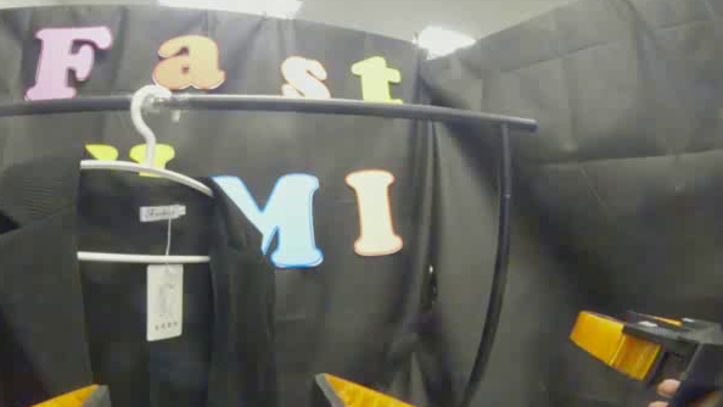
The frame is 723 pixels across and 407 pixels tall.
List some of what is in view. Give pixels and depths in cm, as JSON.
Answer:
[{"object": "white paper tag", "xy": [164, 301], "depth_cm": 36.6}, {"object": "curved black metal clothes rail", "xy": [208, 105], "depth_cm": 36.2}, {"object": "black ribbed jacket", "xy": [111, 333], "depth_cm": 30.3}]

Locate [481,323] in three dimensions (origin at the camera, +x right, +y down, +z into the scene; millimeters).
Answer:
(374, 375, 1051)

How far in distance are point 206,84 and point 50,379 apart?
3.667ft

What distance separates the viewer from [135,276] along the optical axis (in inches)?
13.12

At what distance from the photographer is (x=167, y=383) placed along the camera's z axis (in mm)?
354

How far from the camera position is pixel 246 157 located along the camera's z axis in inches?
42.40

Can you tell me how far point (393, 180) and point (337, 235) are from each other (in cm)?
28.2

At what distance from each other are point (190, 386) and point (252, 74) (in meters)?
1.093

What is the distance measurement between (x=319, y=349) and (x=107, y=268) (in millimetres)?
958

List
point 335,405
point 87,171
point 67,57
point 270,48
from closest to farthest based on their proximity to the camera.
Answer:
1. point 335,405
2. point 87,171
3. point 67,57
4. point 270,48

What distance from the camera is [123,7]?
3.259ft

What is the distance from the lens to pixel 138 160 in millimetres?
958

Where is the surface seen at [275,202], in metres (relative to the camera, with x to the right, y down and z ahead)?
(-0.249, -0.002, 1.109)

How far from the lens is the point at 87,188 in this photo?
282mm

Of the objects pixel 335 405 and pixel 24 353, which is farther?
pixel 24 353

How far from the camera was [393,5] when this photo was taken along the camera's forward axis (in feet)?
9.698

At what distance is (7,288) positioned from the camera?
0.170 meters

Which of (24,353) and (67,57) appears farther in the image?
(67,57)
